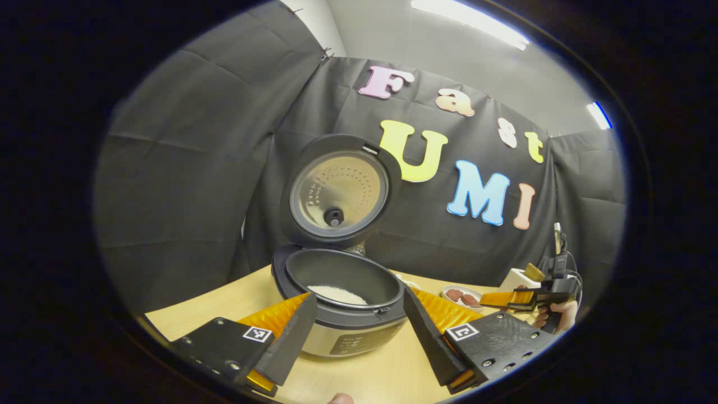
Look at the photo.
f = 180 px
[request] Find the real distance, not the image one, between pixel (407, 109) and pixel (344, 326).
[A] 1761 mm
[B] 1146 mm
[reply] B
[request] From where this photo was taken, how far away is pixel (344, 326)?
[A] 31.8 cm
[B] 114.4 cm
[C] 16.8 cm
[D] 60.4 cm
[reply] C
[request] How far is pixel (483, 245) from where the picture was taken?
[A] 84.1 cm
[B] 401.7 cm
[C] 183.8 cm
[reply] A
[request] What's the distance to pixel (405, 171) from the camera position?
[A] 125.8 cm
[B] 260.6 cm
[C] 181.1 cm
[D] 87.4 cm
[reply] D
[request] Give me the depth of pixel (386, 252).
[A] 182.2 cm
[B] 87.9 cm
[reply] B
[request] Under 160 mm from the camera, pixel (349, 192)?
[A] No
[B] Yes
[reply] A
